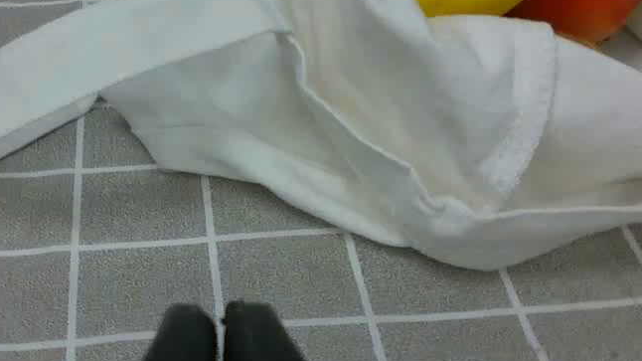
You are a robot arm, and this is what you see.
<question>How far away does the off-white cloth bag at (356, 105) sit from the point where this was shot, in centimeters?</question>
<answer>I'd say 27.8 centimeters.</answer>
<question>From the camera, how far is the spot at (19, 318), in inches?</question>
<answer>10.9 inches, roughly.</answer>
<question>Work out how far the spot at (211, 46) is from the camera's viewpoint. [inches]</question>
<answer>I'd say 10.4 inches.</answer>
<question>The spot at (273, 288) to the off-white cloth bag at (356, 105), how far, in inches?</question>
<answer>Straight line: 2.6 inches.</answer>
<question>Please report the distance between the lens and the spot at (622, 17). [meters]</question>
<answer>I'd say 0.356 meters.</answer>
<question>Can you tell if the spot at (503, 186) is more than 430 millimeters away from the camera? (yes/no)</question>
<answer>No</answer>
